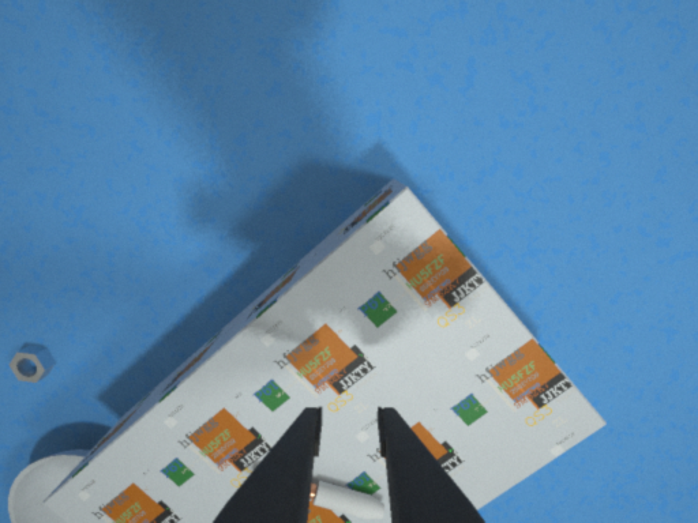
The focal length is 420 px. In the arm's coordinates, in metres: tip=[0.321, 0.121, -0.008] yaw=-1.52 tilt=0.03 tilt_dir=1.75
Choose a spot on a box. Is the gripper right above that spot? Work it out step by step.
Box: pixel (349, 361)
Where the gripper would land: (352, 359)
Gap right in the picture ≈ -0.001 m
Gap up in the picture ≈ -0.001 m
Picture right, in the arm's axes = (cos(yaw), sin(yaw)) = (cos(-1.52), sin(-1.52)) = (0.051, -0.999)
Picture up, in the arm's axes = (-sin(yaw), cos(yaw)) = (0.999, 0.051)
Move = gap right × picture right + gap up × picture up = -0.001 × (0.051, -0.999) + (-0.001) × (0.999, 0.051) = (-0.001, 0.001) m
Target = tip + move = (0.321, 0.121) + (-0.001, 0.001) = (0.320, 0.122) m
Distance to move = √((-0.001)² + 0.001²) = 0.001 m
Lined up (within 0.02 m)? 0.001 < 0.02, so yes
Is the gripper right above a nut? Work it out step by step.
Nut: pixel (26, 367)
Where the gripper would land: (352, 359)
Gap right in the picture ≈ -0.206 m
Gap up in the picture ≈ -0.043 m
Picture right, in the arm's axes = (cos(yaw), sin(yaw)) = (cos(-1.52), sin(-1.52)) = (0.051, -0.999)
Picture up, in the arm's axes = (-sin(yaw), cos(yaw)) = (0.999, 0.051)
Move = gap right × picture right + gap up × picture up = -0.206 × (0.051, -0.999) + (-0.043) × (0.999, 0.051) = (-0.053, 0.204) m
Target = tip + move = (0.321, 0.121) + (-0.053, 0.204) = (0.268, 0.325) m
Distance to move = √((-0.053)² + 0.204²) = 0.211 m
Lined up (within 0.02 m)? 0.211 ≥ 0.02, so no
